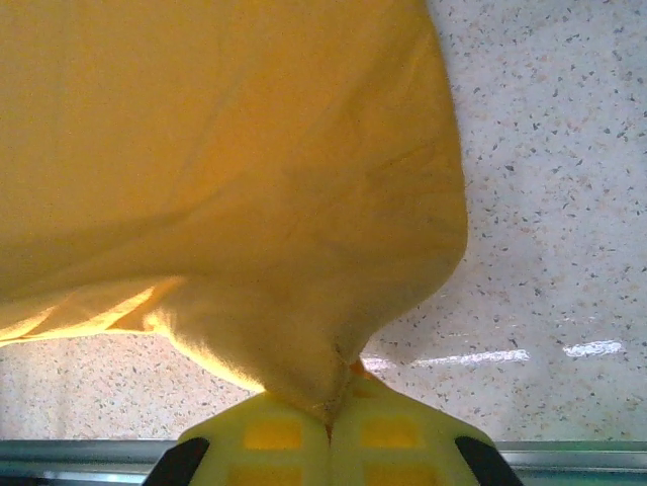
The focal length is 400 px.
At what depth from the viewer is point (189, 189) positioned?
10.60 inches

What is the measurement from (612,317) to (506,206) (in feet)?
0.246

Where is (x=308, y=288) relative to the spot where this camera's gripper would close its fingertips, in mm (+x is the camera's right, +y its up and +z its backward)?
(-11, 12, -131)

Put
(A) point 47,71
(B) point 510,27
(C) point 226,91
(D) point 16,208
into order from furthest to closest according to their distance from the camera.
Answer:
(D) point 16,208 > (A) point 47,71 > (C) point 226,91 > (B) point 510,27

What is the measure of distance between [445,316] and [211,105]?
0.196m

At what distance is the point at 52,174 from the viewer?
1.061ft

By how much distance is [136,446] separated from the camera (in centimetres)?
34.3

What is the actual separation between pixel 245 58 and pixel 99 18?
0.423 ft

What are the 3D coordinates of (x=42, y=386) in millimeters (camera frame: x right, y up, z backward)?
(-274, -135, -380)

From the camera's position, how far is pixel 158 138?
27.7 cm

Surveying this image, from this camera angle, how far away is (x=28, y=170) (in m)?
0.333

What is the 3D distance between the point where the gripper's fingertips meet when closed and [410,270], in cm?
13.6

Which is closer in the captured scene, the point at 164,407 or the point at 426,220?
the point at 426,220

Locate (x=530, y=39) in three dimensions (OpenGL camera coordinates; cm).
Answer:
(9.9, 10.0, -18.9)

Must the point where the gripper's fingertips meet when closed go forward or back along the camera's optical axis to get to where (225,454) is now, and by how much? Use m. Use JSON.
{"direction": "back", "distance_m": 0.033}

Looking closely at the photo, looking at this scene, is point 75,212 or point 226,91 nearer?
point 226,91

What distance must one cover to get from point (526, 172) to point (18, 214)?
396 mm

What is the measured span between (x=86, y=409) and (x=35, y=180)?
0.687ft

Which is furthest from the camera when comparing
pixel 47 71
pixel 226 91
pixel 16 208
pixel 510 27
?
pixel 16 208

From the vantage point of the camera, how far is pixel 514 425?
22.2cm

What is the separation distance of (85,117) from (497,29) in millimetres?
291

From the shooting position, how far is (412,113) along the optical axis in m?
0.212

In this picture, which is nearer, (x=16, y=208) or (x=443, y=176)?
(x=443, y=176)

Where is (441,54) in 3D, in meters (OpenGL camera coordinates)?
(0.060, 0.100, -0.204)

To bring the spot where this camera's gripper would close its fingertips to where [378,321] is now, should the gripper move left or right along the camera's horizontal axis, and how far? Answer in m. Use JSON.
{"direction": "right", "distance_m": 0.029}

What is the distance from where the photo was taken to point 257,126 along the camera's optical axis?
244 millimetres

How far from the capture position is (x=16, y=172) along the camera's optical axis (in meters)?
0.339
